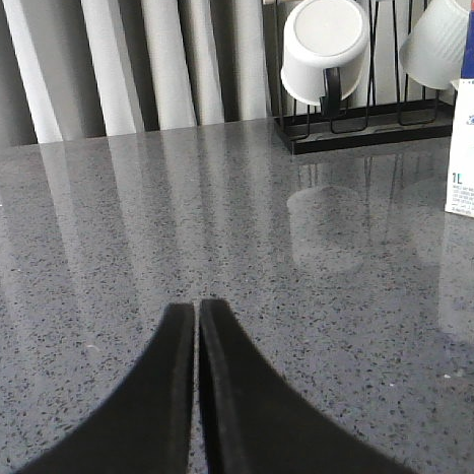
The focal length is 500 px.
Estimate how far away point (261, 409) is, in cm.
7.0
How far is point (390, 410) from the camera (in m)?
0.232
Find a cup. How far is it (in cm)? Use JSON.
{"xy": [326, 27], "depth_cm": 52.0}
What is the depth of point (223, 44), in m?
0.752
